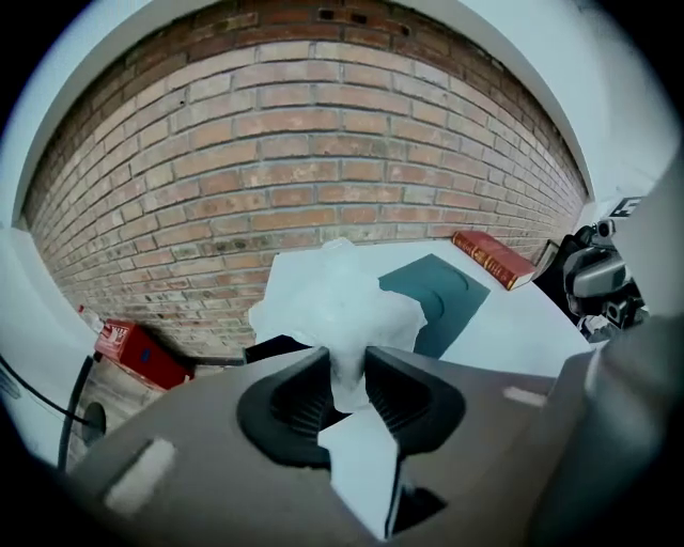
is the spot at (291, 126) behind the spot at (453, 301) depth-wise
(yes/no)
=> yes
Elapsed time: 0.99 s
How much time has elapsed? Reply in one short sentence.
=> The elapsed time is 0.99 s.
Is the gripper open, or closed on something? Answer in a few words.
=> Closed on something white
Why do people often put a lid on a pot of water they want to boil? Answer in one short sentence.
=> A lid traps heat, so the water boils faster.
Is it the spot at (378, 227) or the box near (437, 298) that's farther from the camera?
=> the spot at (378, 227)
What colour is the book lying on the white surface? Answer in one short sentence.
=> The book is red.
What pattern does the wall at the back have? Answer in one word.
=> Brick
Compared with the spot at (464, 201), is the spot at (324, 127) closer to the camera? (yes/no)
=> yes
